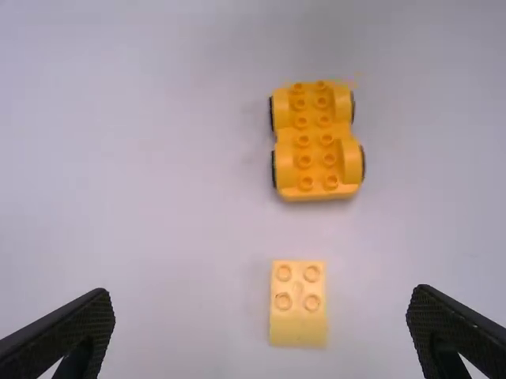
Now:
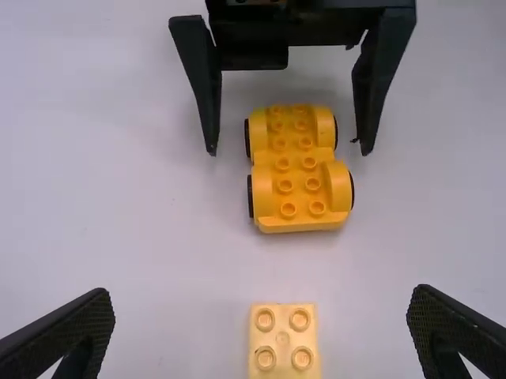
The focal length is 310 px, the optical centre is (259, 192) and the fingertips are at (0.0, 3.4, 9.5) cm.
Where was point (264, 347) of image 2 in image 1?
[283, 293]
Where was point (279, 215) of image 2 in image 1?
[298, 187]
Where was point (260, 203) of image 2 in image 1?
[282, 177]
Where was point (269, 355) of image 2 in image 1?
[287, 299]
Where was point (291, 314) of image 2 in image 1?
[305, 269]
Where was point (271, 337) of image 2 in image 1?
[289, 286]
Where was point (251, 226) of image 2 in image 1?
[274, 194]
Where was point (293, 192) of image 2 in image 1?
[311, 166]
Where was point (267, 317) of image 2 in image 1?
[286, 271]
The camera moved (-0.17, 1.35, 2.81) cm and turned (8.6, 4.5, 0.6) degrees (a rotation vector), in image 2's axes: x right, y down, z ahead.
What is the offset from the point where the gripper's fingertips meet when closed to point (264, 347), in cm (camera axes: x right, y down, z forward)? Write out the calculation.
Same point in image 1: (283, 293)
Lens distortion: small
Corrected for the turn = (283, 293) rotated by (-8.6, -4.5, -0.6) degrees = (261, 347)
Shift in x = 261 - 264 = -3 px, too small to triangulate
Estimated depth: about 13.4 cm
Right of the camera = (x - centre x) * depth / focal length = (264 - 259) * 13.4 / 310 = 0.2 cm
Down from the camera = (y - centre y) * depth / focal length = (347 - 192) * 13.4 / 310 = 6.7 cm
From the fingertips = (right, down, depth) - fingertips = (0.2, 6.7, 13.4) - (0.0, 3.4, 9.5) = (0.2, 3.3, 3.9) cm
If I closed now, would that point be between the fingertips? no
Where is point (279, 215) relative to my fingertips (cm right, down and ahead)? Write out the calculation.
Same point in image 1: (298, 187)
Lens distortion: small
Corrected for the turn = (298, 187) rotated by (-8.6, -4.5, -0.6) degrees = (274, 233)
Shift in y = 233 - 215 = 18 px
Pixels from centre = 233 - 192 = 41 px
Depth = (focal length * move down - pixels from centre * move ahead) / shift = (310 * 1.35 - 41 * 2.81) / 18 = (418.5 - 115.21) / 18 = 303.29 / 18 = 16.8 cm
Right of the camera = (x - centre x) * depth / focal length = (279 - 259) * 16.8 / 310 = 1.1 cm
Down from the camera = (y - centre y) * depth / focal length = (215 - 192) * 16.8 / 310 = 1.2 cm
From the fingertips = (right, down, depth) - fingertips = (1.1, 1.2, 16.8) - (0.0, 3.4, 9.5) = (1.1, -2.2, 7.3) cm
If I closed now, would that point be between the fingertips? no
